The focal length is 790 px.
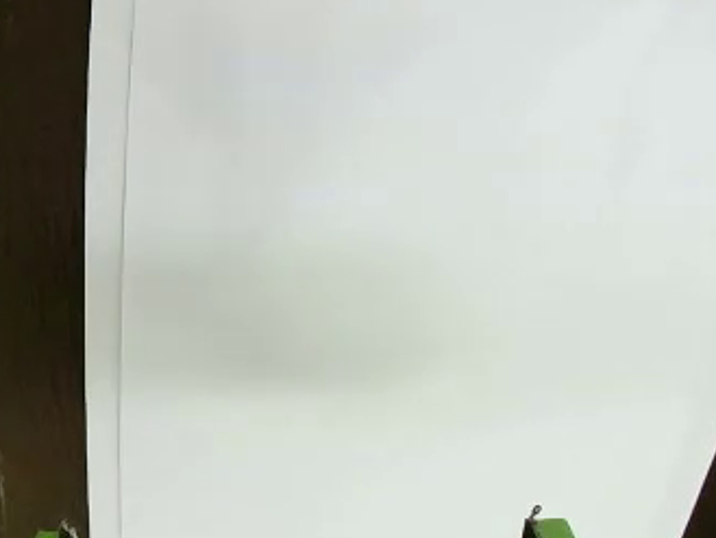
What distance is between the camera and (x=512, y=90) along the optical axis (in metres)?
0.198

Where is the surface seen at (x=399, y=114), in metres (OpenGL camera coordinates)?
(0.010, 0.038, -0.191)

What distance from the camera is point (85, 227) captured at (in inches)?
7.01

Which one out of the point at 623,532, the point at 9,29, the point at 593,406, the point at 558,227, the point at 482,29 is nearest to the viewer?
the point at 9,29

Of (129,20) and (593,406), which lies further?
(593,406)

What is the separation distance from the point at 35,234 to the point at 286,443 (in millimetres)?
89

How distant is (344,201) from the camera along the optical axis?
195 mm

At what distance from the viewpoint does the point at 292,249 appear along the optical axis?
195 mm

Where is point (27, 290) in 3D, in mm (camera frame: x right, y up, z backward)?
(-80, -5, -180)

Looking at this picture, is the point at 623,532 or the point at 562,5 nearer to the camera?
the point at 562,5

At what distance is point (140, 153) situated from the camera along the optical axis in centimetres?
17.6

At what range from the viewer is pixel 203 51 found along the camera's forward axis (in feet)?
0.564

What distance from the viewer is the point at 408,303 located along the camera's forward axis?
21.0 cm

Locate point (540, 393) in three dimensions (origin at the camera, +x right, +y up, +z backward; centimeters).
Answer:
(5.7, -3.8, -23.5)

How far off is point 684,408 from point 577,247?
8.4 cm

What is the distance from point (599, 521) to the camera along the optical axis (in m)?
0.267

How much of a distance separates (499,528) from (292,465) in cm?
8.1

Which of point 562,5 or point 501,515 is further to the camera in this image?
point 501,515

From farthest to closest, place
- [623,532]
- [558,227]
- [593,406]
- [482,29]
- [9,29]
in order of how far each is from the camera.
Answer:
[623,532] > [593,406] > [558,227] > [482,29] > [9,29]

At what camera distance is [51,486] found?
0.200 metres

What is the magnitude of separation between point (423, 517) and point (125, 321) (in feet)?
0.377

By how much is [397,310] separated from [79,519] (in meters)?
0.108

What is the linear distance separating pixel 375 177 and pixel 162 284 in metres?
0.059
